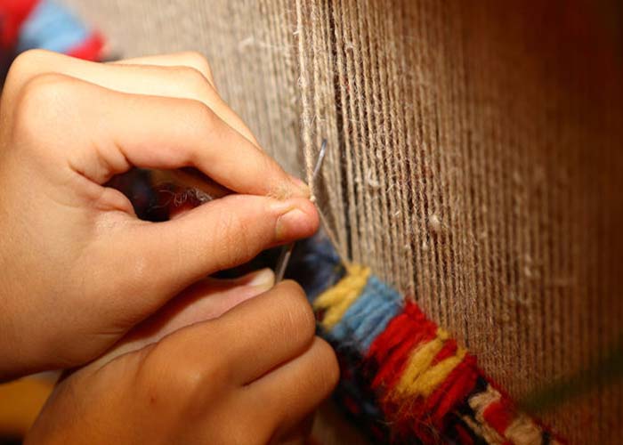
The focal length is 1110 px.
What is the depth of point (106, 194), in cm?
27.8
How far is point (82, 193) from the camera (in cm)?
27.2
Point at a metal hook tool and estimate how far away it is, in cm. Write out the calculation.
Location: (291, 246)
Edges: (275, 281), (325, 139)
Apparent size = √((325 − 275)² + (281 − 139)²) = 151 px
Physical size ≈ 4.2 cm
Depth = focal length × physical size ÷ apparent size = 1110 × 4.2 ÷ 151 = 30.9 cm
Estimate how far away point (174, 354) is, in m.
0.273
